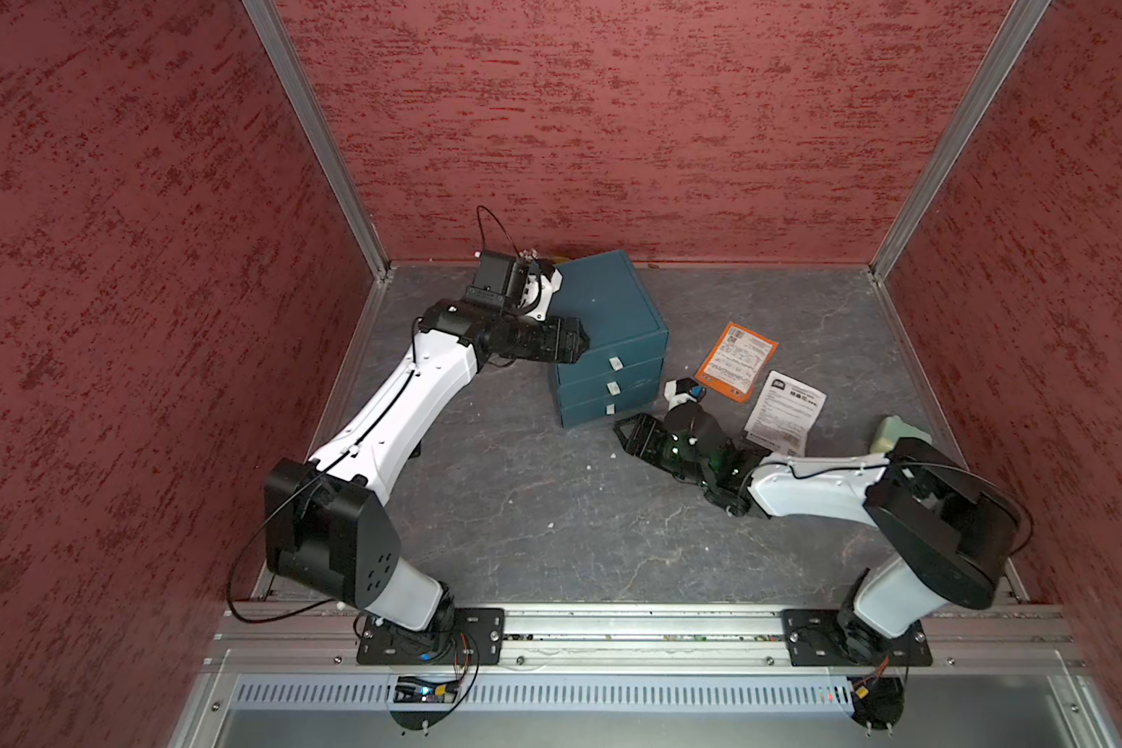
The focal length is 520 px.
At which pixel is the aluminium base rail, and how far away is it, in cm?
(540, 641), 76.6 cm
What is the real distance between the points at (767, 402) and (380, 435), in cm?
73.8
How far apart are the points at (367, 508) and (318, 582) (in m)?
0.095
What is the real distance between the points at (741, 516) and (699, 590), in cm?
22.0
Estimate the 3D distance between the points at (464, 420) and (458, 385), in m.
0.453
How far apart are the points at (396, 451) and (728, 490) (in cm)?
41.6
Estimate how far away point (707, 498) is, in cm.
69.0
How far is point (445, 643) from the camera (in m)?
0.688
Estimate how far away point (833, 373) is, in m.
1.055
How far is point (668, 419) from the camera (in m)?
0.714
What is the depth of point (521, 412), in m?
0.994
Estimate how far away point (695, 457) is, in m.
0.702
